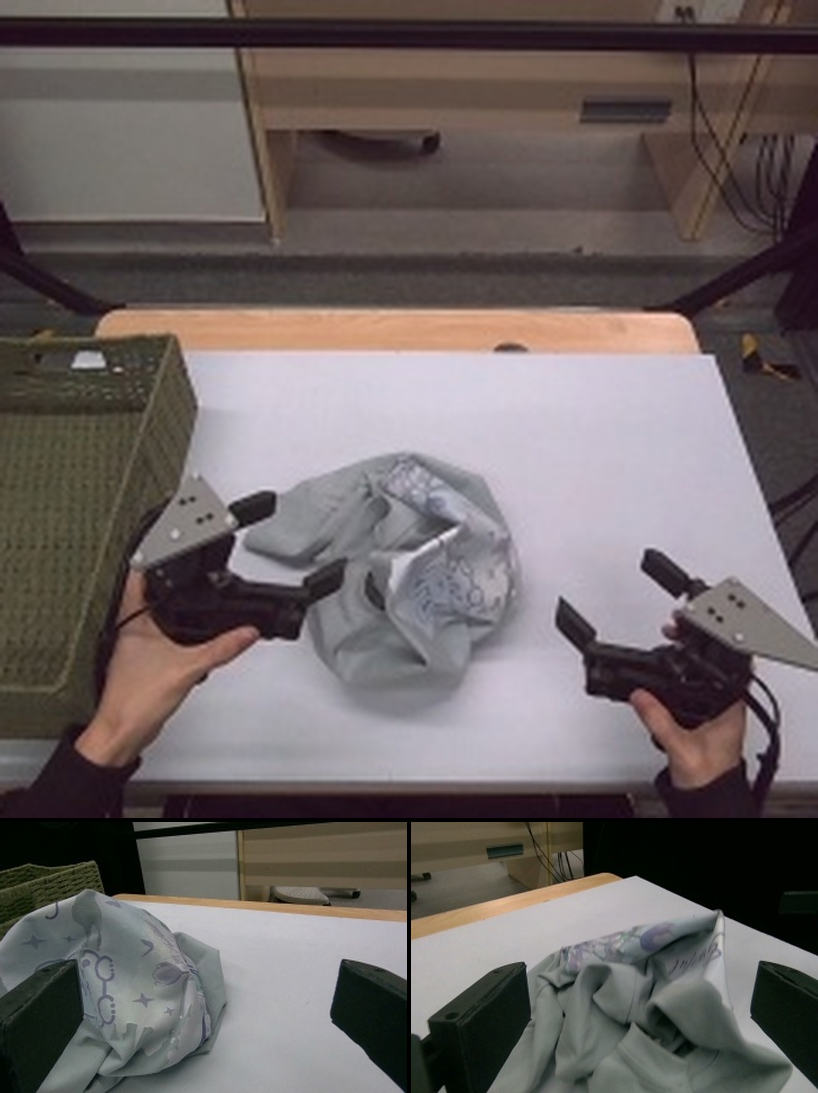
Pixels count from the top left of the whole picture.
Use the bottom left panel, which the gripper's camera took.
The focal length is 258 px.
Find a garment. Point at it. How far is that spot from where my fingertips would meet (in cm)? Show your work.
Where the fingertips would meet: at (203, 970), depth: about 11.2 cm
Garment: at (128, 987), depth: about 19.7 cm
Forward = object depth - fingertip depth = 19.7 - 11.2 = 8.5 cm
Right of the fingertips: about -5.0 cm
Down from the fingertips: about 1.9 cm
Distance = sqrt(forward^2 + right^2 + down^2) = sqrt(8.5^2 + (-5.0)^2 + 1.9^2) = 10.0 cm
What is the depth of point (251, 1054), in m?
0.215
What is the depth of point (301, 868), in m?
1.379
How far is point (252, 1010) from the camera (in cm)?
25.8
